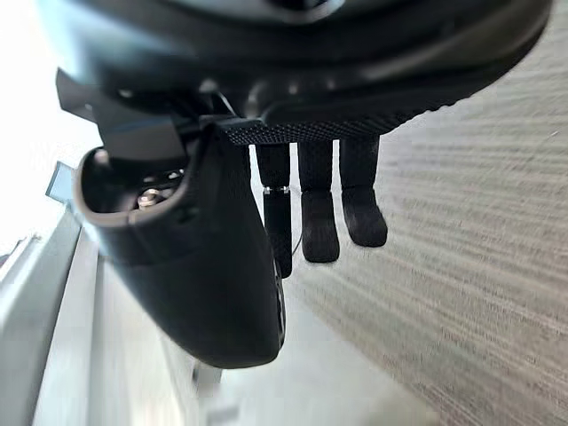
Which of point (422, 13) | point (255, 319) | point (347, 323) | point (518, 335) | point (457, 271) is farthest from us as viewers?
point (347, 323)

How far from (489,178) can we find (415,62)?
66.0 centimetres

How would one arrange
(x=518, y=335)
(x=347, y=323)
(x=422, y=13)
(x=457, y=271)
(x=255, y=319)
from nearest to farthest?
1. (x=422, y=13)
2. (x=255, y=319)
3. (x=518, y=335)
4. (x=457, y=271)
5. (x=347, y=323)

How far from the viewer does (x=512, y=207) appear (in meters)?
0.522

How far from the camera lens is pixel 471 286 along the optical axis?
21.08 inches

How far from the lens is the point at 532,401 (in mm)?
419

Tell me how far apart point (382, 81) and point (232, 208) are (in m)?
0.041

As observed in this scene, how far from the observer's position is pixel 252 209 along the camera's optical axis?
0.069m

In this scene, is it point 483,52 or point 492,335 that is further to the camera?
point 492,335

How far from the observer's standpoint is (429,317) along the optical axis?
576 millimetres

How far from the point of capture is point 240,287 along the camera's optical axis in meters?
0.064

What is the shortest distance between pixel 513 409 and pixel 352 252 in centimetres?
45.4

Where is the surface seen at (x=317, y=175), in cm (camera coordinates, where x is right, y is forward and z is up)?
(1.4, 13.8, 2.2)

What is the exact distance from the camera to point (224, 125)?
6.4 cm

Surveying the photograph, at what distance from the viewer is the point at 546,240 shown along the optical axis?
0.469 m

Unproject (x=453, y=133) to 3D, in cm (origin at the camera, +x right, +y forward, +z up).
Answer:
(40.8, 65.9, 20.9)

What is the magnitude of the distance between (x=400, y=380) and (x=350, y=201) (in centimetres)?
61.1

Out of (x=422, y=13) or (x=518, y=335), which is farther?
(x=518, y=335)

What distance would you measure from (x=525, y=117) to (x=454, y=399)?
587 millimetres

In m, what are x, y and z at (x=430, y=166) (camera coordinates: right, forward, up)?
(0.361, 0.678, 0.131)

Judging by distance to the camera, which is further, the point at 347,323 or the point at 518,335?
the point at 347,323

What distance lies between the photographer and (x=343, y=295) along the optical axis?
759mm

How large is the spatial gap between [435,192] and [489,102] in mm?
238
